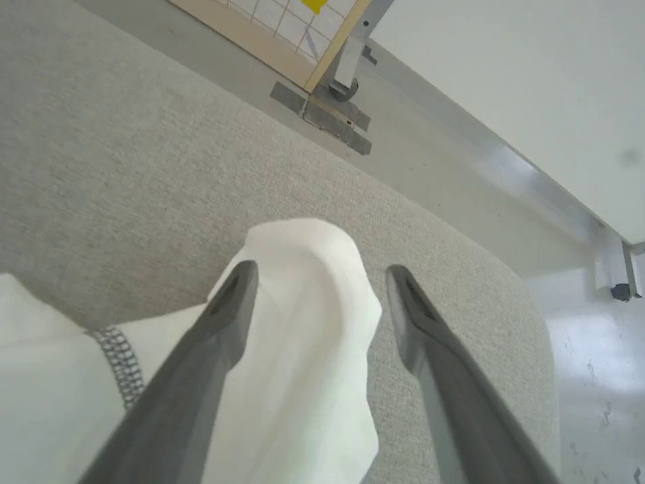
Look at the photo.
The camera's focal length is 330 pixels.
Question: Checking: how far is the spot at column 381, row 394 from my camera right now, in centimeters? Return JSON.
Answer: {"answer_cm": 18.3}

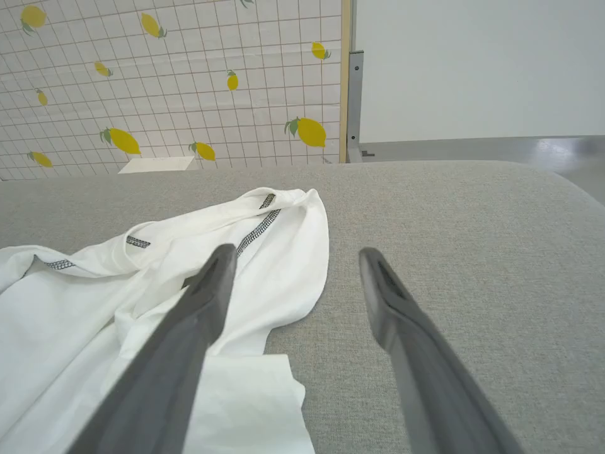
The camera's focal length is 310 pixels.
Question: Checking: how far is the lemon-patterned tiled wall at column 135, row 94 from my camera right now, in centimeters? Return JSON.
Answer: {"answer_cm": 85.1}

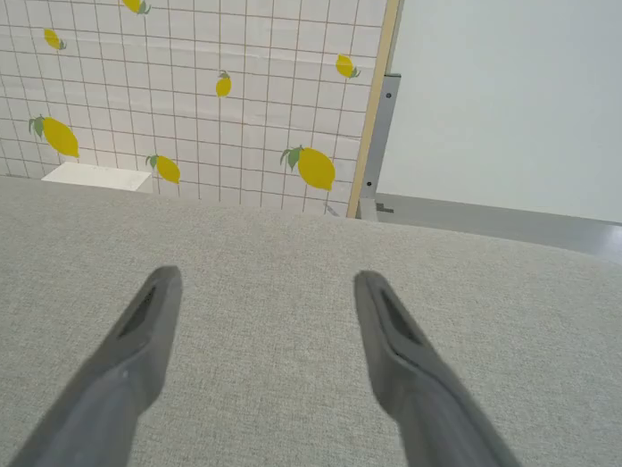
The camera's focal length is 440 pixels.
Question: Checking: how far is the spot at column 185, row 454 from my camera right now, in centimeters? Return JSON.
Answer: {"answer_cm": 22.0}

